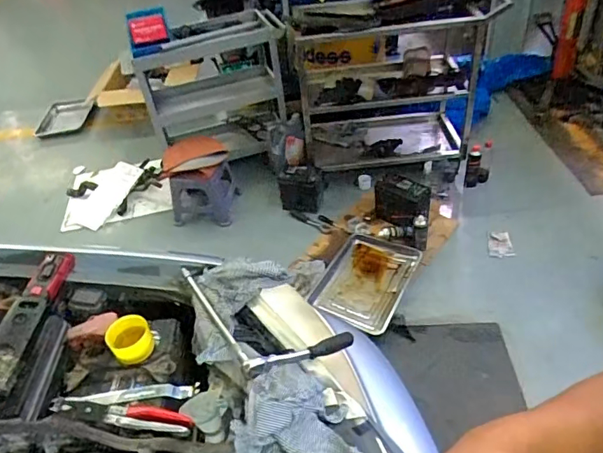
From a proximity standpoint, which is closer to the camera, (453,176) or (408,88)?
(408,88)

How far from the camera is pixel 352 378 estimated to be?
859mm

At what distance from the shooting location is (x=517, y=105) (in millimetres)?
2242

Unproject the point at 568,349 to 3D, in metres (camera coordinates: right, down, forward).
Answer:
(0.935, 0.430, 1.695)

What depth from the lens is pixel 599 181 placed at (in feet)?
6.810

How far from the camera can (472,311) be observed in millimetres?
1805

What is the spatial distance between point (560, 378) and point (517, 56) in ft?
4.478

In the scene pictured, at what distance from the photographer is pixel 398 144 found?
2264 millimetres

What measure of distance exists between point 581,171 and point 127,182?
2218 mm

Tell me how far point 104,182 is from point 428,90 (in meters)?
1.743

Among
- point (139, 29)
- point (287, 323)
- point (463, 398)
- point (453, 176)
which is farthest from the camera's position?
point (139, 29)

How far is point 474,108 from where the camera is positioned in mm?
2126

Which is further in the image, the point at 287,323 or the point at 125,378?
the point at 287,323

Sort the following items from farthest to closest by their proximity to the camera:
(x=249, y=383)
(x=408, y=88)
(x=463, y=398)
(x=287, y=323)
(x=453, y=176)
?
(x=453, y=176)
(x=408, y=88)
(x=463, y=398)
(x=287, y=323)
(x=249, y=383)

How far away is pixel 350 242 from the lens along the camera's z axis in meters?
2.066

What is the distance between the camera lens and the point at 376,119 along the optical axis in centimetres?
226.9

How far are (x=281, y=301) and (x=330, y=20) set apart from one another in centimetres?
120.1

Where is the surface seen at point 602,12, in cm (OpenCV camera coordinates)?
(118.7, -84.4, 189.7)

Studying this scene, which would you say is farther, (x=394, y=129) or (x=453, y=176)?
(x=394, y=129)

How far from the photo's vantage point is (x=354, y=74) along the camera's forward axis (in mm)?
1992

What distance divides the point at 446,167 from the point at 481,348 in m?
0.811

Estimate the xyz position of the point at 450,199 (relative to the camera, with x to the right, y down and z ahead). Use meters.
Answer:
(0.661, -0.119, 2.144)

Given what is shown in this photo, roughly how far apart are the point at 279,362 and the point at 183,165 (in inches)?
68.06
